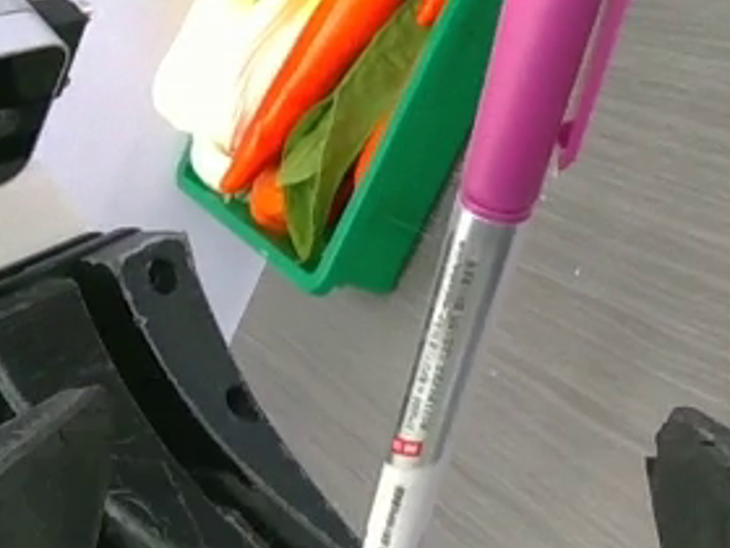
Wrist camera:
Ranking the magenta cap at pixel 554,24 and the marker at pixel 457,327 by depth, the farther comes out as the marker.
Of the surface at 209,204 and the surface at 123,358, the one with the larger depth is the surface at 209,204.
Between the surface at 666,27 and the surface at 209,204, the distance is 349 millimeters.
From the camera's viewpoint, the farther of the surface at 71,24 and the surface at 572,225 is the surface at 572,225.
